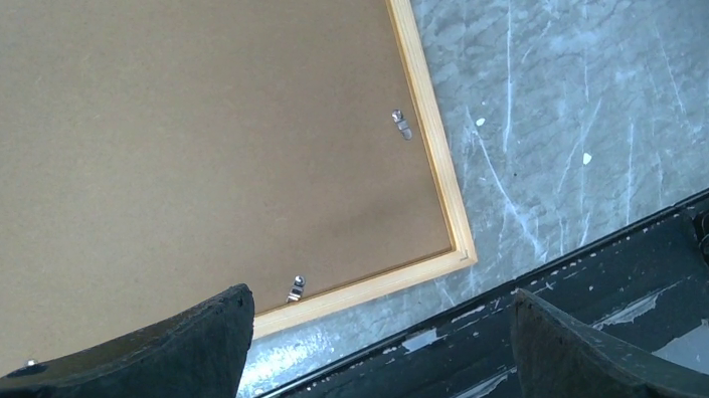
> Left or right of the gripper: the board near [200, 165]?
left
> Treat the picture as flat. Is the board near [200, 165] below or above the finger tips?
above
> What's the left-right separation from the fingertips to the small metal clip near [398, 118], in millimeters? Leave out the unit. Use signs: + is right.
4
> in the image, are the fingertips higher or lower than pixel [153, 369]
higher
